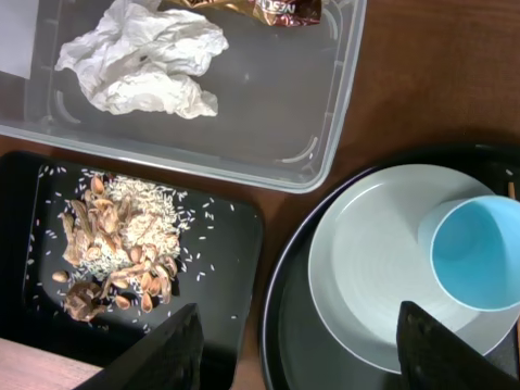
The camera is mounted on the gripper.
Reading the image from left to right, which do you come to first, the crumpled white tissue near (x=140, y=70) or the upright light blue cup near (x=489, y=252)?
the crumpled white tissue
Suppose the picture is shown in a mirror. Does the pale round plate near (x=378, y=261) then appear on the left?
yes
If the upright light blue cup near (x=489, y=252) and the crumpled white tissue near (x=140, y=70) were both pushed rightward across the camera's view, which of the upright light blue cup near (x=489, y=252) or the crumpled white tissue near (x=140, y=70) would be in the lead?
the upright light blue cup
